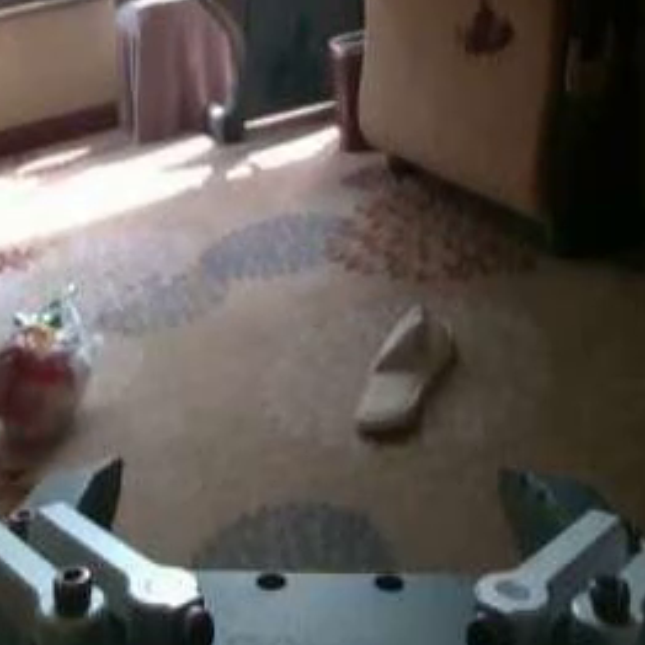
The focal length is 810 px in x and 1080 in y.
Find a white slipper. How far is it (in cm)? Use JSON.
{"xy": [407, 370], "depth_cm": 116.5}
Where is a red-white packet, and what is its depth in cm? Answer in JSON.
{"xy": [35, 382], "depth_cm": 121.6}
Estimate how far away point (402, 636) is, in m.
0.12
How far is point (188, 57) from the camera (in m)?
3.25
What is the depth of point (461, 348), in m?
1.24
